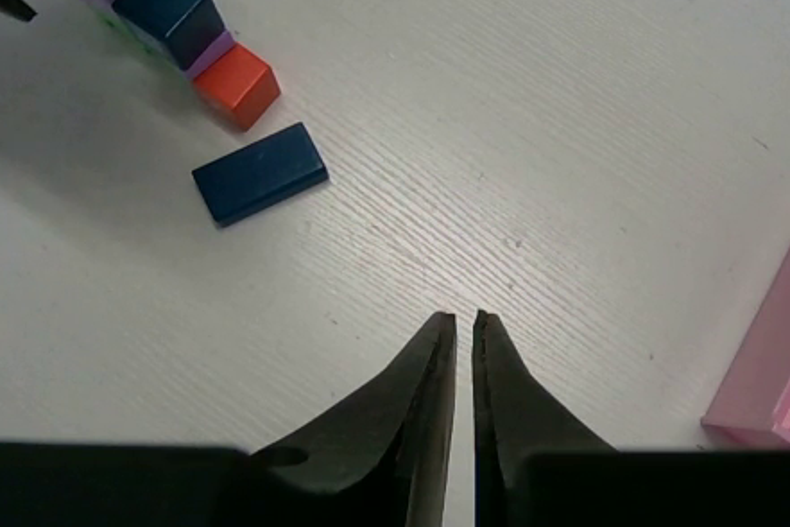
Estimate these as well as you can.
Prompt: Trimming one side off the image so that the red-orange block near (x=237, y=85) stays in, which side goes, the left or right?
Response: right

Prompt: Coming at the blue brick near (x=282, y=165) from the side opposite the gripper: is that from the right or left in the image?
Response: left

